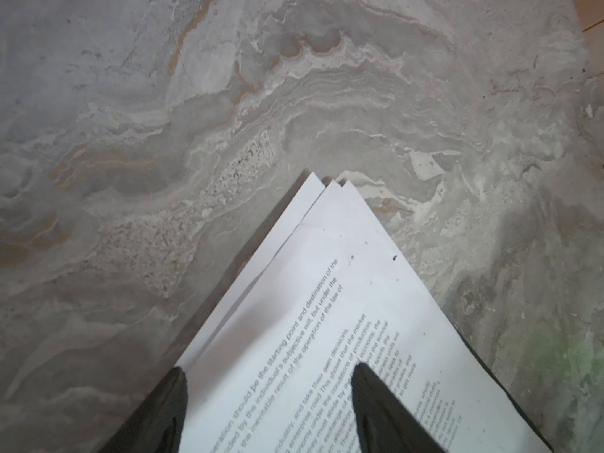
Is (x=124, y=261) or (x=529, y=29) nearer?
(x=124, y=261)

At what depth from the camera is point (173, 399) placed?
0.245 feet

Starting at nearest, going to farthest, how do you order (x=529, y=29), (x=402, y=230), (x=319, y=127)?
(x=319, y=127) → (x=402, y=230) → (x=529, y=29)

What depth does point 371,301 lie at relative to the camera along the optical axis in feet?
0.506

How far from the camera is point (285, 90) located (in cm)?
14.0

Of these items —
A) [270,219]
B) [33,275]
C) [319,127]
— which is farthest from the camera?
[319,127]

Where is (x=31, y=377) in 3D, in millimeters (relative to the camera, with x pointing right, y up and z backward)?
(-91, -48, -74)

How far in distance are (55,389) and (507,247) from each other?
31.4 cm

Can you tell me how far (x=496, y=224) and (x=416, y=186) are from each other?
0.335 ft

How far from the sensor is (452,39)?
0.234 m

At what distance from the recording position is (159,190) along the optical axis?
10.2 centimetres

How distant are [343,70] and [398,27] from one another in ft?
0.230

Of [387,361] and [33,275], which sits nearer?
[33,275]

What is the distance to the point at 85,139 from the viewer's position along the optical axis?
0.089m

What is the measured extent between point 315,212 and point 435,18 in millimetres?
196

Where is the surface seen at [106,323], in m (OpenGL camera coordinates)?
(-0.074, -0.034, -0.087)

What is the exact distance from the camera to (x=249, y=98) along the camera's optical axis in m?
0.128

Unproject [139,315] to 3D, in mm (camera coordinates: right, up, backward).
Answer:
(-64, -33, -93)

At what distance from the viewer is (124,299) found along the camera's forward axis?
0.298 ft

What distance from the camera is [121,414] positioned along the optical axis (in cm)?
8.7

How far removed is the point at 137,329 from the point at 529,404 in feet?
1.026

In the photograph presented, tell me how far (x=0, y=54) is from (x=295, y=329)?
0.154m

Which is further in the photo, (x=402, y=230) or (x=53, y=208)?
(x=402, y=230)
